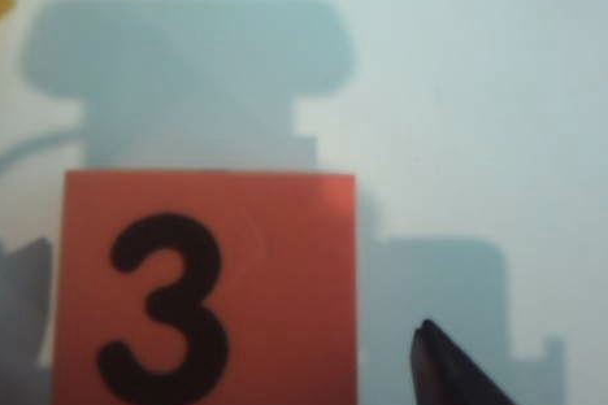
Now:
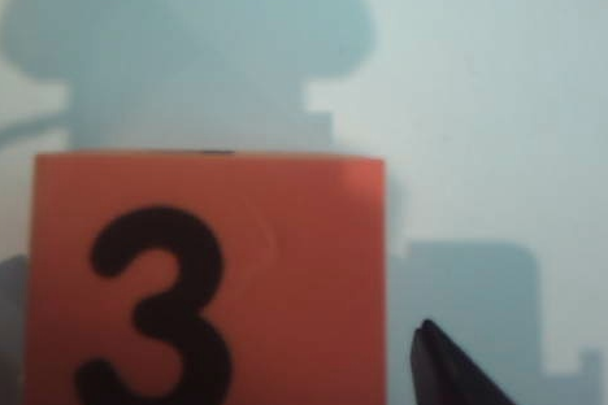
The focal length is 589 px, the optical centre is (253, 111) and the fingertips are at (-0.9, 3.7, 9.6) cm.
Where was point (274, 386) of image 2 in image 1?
[264, 364]
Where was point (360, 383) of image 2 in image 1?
[336, 361]
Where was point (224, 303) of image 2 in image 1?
[221, 294]
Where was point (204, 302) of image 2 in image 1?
[205, 294]
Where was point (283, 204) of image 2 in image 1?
[271, 212]
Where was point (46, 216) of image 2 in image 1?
[73, 222]
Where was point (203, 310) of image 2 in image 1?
[204, 301]
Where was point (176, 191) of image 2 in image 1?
[181, 202]
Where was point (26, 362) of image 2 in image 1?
[56, 343]
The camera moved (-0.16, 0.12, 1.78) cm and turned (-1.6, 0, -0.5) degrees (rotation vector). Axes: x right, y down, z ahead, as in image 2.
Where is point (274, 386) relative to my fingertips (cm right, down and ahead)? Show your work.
Same point in image 1: (264, 364)
Lens distortion: small
Without the rotation = (264, 364) rotated by (1.6, 0, 0.5) degrees = (262, 345)
Disparity in y = 345 − 386 = -41 px
Pixels from centre = 345 − 111 = 234 px
Depth = (focal length × move down − pixels from centre × move ahead) ÷ disparity = (589 × 0.12 − 234 × 1.78) ÷ (-41) = (70.68 − 416.52) ÷ (-41) = -345.84 ÷ (-41) = 8.4 cm
Right of the camera = (x − centre x) × depth ÷ focal length = (274 − 253) × 8.4 ÷ 589 = 0.3 cm
Down from the camera = (y − centre y) × depth ÷ focal length = (386 − 111) × 8.4 ÷ 589 = 3.9 cm
From the fingertips = (right, down, depth) − fingertips = (0.3, 3.9, 8.4) − (-0.9, 3.7, 9.6) = (1.2, 0.2, -1.2) cm
If I closed now, would that point be between the fingertips? yes
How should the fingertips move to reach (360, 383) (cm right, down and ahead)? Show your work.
Same point in image 1: (336, 361)
Lens distortion: small
Without the rotation = (336, 361) rotated by (1.6, 0, 0.5) degrees = (333, 343)
Disparity in y = 343 − 383 = -40 px
Pixels from centre = 343 − 111 = 232 px
Depth = (focal length × move down − pixels from centre × move ahead) ÷ disparity = (589 × 0.12 − 232 × 1.78) ÷ (-40) = (70.68 − 412.96) ÷ (-40) = -342.28 ÷ (-40) = 8.6 cm
Right of the camera = (x − centre x) × depth ÷ focal length = (360 − 253) × 8.6 ÷ 589 = 1.6 cm
Down from the camera = (y − centre y) × depth ÷ focal length = (383 − 111) × 8.6 ÷ 589 = 4.0 cm
From the fingertips = (right, down, depth) − fingertips = (1.6, 4.0, 8.6) − (-0.9, 3.7, 9.6) = (2.5, 0.3, -1.0) cm
If I closed now, would that point be between the fingertips? maybe
